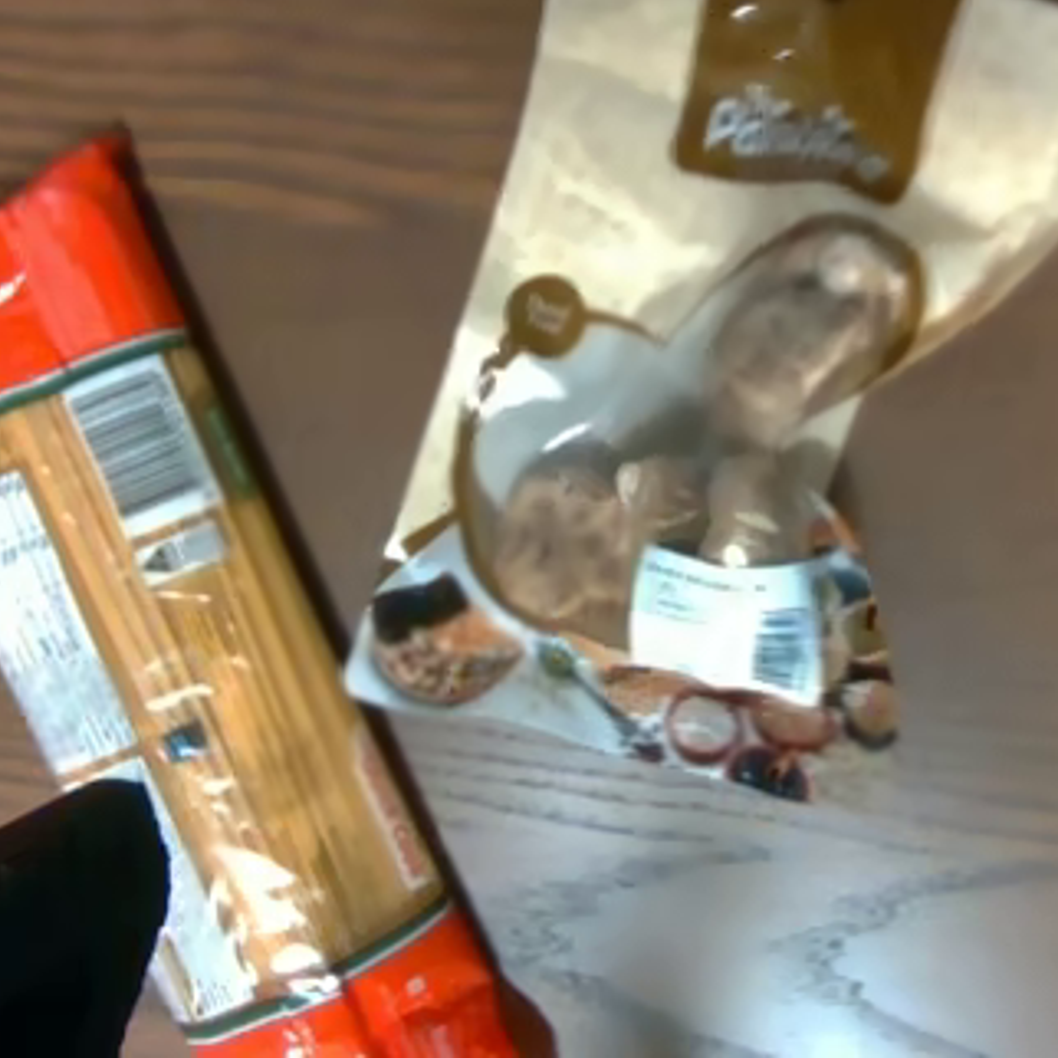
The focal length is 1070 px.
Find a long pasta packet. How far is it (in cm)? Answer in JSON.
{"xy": [169, 665], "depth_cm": 29.1}
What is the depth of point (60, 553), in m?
0.288
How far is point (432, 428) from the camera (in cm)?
31.2
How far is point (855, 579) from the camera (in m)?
0.279
